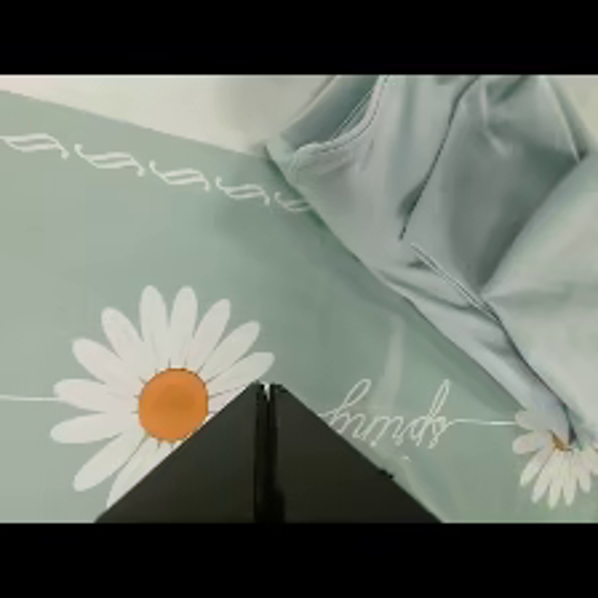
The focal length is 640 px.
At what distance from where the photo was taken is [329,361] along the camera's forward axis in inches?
14.45

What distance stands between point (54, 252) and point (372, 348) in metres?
0.188

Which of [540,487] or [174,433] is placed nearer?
[174,433]

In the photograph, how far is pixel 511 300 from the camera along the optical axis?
1.330 feet

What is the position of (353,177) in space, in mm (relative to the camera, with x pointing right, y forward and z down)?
(42, 361, -74)

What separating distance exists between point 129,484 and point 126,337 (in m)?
0.073

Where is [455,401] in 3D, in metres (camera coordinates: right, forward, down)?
(0.115, 0.418, 0.060)

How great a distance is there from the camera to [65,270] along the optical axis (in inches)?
11.50

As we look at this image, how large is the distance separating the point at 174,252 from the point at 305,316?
0.274ft

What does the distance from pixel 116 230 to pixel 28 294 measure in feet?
0.162

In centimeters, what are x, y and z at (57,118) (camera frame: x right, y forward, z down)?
(-9.8, 28.4, -8.5)

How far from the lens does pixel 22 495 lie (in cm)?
29.1

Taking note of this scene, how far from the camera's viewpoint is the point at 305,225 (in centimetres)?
35.1

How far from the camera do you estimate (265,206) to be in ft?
1.108

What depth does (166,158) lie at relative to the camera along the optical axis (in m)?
0.310

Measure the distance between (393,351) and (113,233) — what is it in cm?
18.2

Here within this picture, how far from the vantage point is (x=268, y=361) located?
34.8 cm

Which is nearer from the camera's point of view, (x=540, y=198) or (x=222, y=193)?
(x=222, y=193)

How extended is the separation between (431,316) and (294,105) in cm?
15.4

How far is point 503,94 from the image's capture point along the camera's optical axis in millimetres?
408
